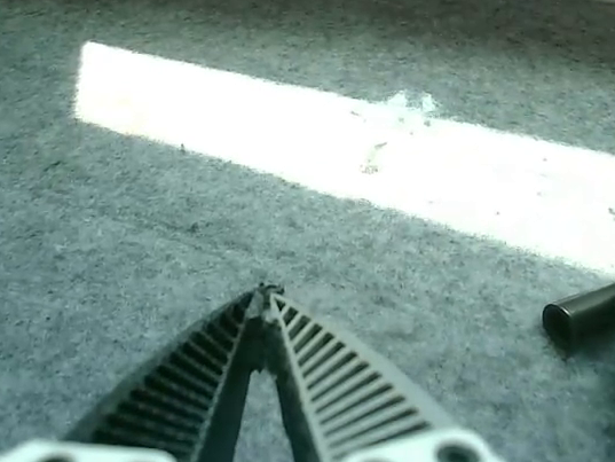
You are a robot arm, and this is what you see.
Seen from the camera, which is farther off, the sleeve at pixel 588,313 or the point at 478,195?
The point at 478,195 is the farther one.
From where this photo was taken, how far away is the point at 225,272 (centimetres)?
It's roughly 23cm from the lens.
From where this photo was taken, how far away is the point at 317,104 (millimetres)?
Close to 304mm.
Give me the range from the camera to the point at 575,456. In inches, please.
Somewhere near 7in.
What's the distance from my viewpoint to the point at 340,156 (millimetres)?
Looks like 276mm.
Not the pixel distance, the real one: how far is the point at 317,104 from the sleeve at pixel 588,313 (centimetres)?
Looks like 18cm.
